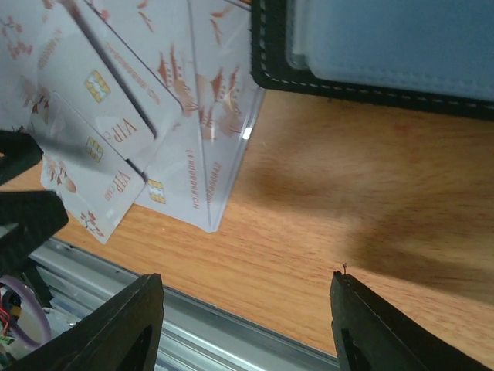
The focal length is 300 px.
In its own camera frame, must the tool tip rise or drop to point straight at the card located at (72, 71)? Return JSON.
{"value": "up"}
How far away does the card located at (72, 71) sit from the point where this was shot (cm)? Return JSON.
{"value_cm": 11.9}
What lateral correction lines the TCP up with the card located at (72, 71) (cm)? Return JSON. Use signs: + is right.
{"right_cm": -6.9}
